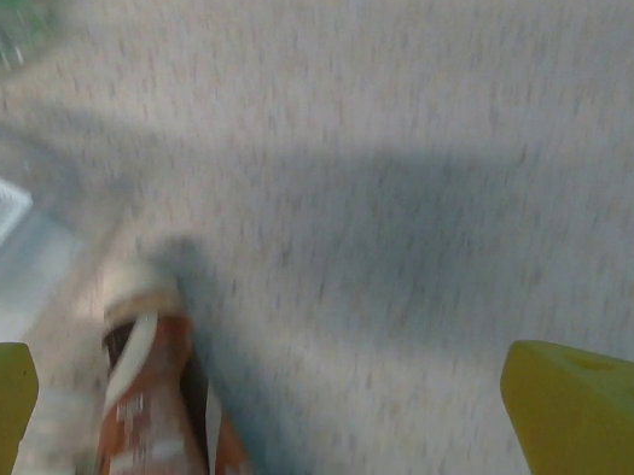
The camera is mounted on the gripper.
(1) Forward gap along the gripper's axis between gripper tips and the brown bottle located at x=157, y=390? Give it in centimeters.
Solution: ~5.0cm.
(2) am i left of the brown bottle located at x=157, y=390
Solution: No.
